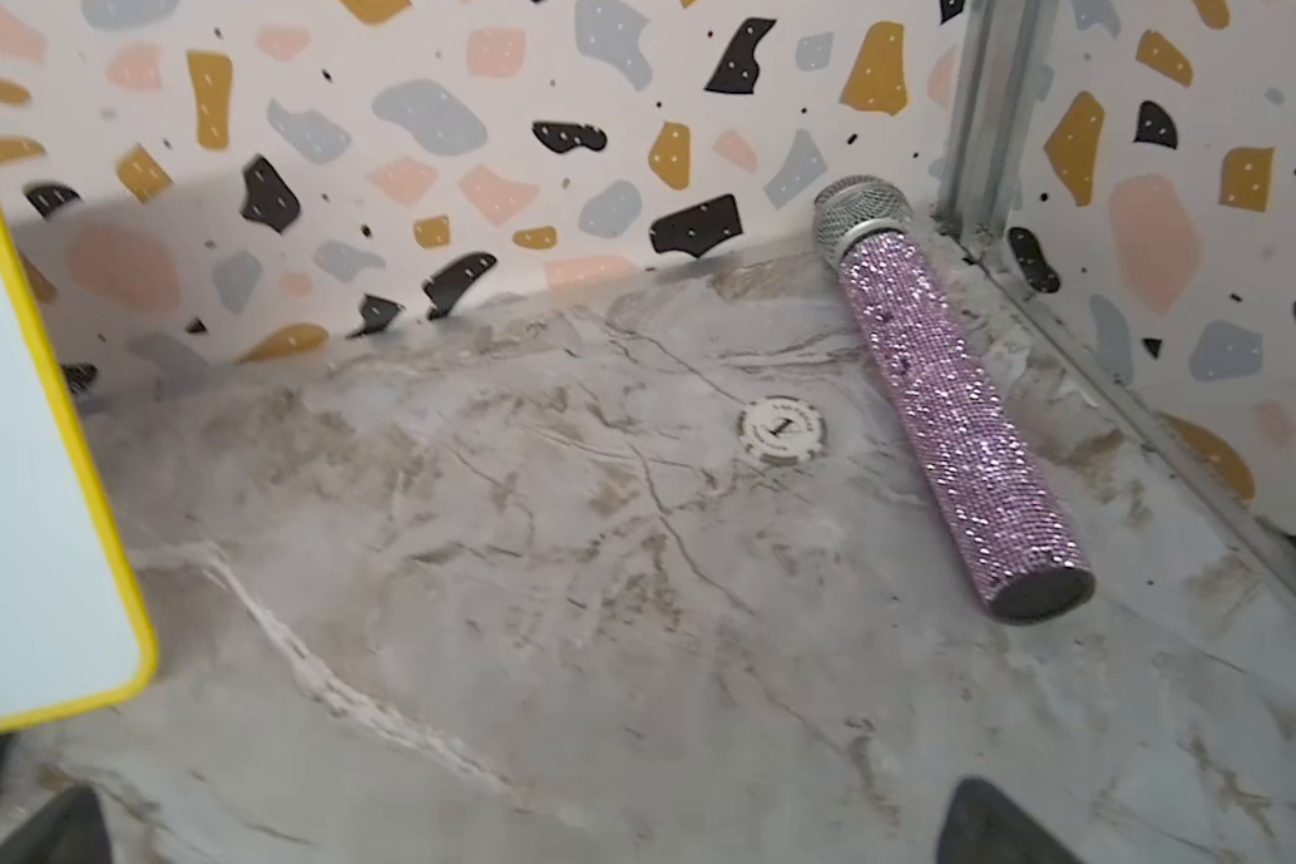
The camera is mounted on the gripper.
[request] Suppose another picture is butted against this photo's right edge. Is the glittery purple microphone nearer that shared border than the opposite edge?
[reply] yes
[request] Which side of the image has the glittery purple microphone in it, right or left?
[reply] right
